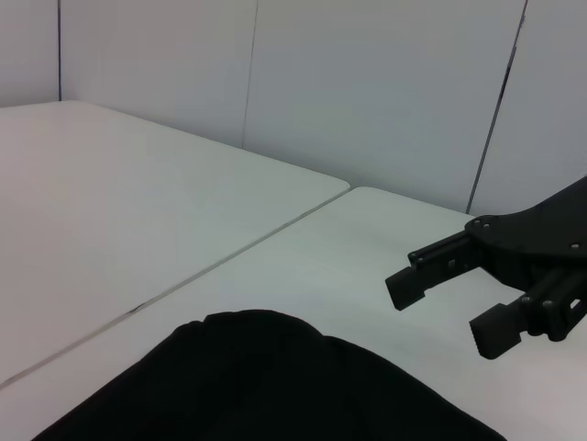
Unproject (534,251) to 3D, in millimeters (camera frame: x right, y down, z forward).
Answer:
(135, 15, 308)

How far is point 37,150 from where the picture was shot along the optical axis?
777mm

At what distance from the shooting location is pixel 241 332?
0.415m

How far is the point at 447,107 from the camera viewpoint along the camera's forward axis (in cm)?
79.1

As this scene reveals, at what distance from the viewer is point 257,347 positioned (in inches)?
15.79

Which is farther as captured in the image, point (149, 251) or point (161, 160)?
point (161, 160)

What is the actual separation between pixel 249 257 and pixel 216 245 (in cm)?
4.0

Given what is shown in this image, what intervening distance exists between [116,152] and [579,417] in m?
0.663

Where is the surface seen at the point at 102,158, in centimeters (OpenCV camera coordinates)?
(-25.8, -9.1, 78.3)

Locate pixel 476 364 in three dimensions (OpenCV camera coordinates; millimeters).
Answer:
(151, 112, 452)

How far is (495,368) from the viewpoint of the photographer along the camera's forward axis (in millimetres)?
450

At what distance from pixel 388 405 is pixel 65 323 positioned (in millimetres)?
243

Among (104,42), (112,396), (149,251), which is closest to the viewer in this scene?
(112,396)

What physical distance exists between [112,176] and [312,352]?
43.2 cm

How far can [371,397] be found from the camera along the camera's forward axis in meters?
0.373

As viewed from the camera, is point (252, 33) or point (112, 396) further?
point (252, 33)

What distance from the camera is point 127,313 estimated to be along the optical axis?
0.447 meters

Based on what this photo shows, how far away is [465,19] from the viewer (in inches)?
29.49

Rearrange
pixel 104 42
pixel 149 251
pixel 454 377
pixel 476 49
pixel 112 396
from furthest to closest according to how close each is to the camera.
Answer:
pixel 104 42 > pixel 476 49 > pixel 149 251 > pixel 454 377 > pixel 112 396

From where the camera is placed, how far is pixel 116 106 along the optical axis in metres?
1.032

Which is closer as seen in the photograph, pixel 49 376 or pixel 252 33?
pixel 49 376

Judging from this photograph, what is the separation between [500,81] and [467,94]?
4.4 centimetres

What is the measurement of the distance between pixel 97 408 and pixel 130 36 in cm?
78.1
